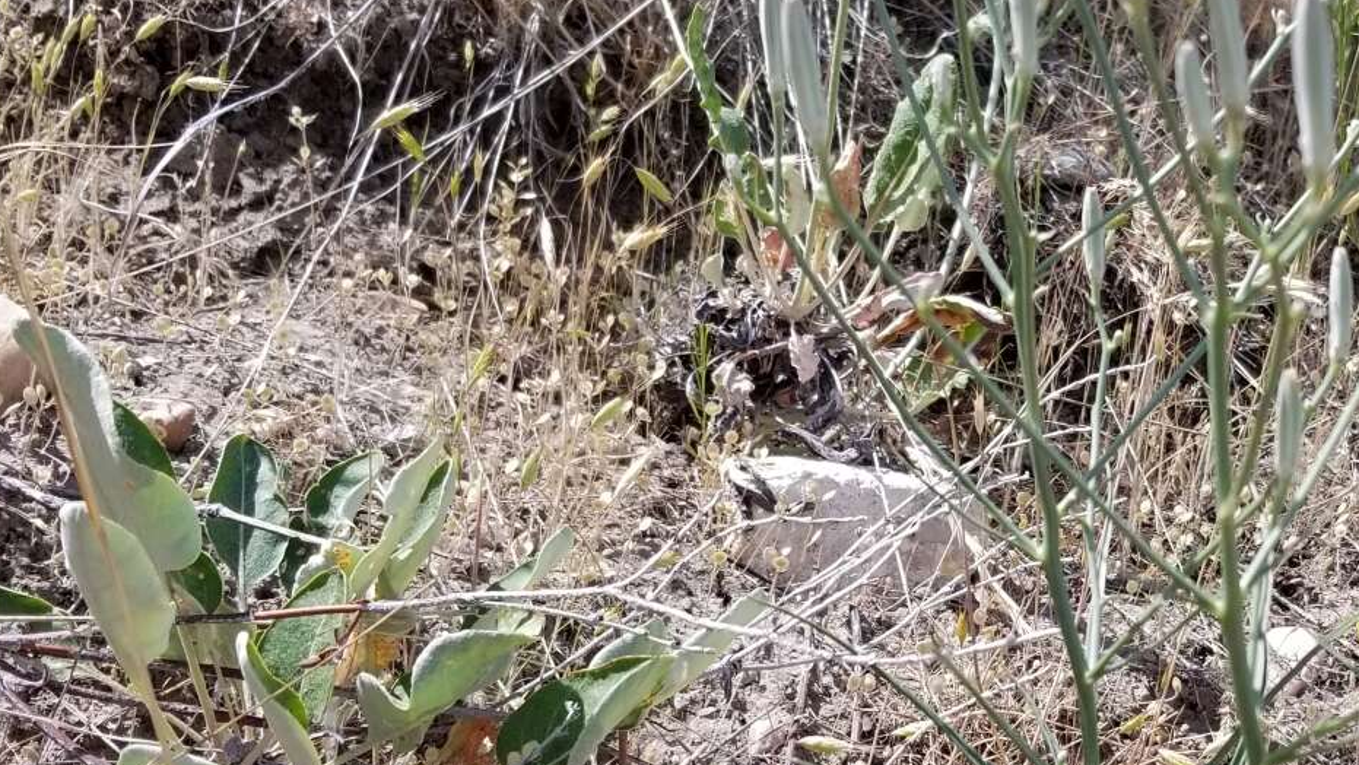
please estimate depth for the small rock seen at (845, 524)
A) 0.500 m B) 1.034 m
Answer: A) 0.500 m
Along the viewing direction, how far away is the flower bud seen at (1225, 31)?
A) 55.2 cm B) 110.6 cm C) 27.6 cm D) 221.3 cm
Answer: C) 27.6 cm
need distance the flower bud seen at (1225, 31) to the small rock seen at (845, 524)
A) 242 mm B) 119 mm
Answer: A) 242 mm
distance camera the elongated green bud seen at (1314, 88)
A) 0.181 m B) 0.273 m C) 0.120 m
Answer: B) 0.273 m
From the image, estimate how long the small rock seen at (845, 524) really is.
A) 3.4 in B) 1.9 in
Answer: B) 1.9 in
